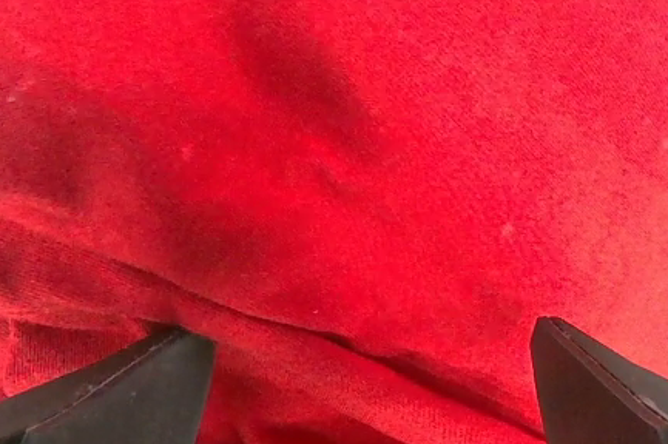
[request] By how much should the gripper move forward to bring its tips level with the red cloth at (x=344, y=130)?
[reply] Roughly 24mm ahead of the tips.
